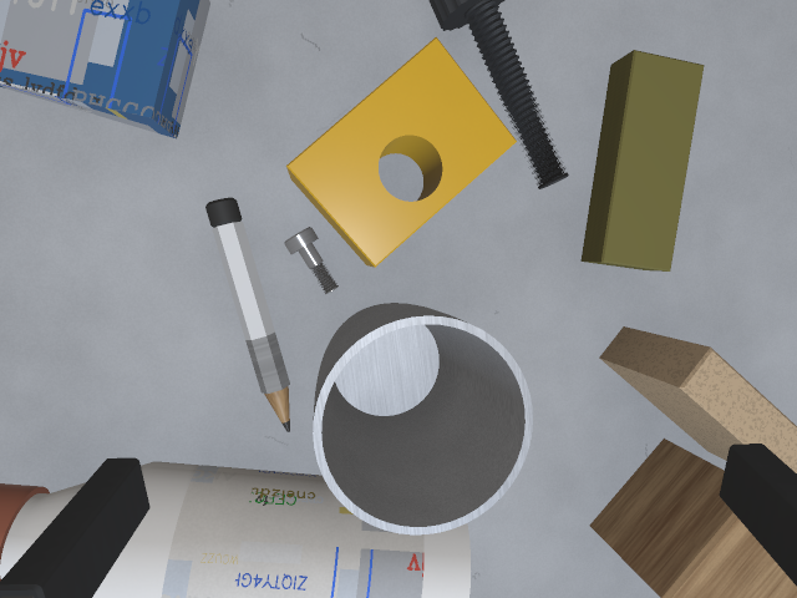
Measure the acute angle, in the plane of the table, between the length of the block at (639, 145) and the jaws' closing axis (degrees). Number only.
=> 81
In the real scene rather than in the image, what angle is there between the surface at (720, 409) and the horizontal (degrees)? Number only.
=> 1
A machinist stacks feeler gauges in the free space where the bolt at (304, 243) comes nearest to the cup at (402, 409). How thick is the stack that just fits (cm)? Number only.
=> 1.1
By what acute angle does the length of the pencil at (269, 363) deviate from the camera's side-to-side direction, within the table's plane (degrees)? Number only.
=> 75
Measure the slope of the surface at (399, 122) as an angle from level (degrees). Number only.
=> 0
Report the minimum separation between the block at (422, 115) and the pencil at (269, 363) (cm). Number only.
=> 2.0
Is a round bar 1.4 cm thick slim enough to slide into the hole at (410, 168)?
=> yes
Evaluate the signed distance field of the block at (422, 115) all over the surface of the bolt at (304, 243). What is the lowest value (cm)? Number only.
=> 0.6
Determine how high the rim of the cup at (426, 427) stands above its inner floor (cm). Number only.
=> 7.2
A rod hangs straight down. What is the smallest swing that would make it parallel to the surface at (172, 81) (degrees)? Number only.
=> 0
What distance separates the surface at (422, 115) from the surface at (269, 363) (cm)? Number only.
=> 9.8
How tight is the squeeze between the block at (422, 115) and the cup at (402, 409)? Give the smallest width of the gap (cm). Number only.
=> 1.2
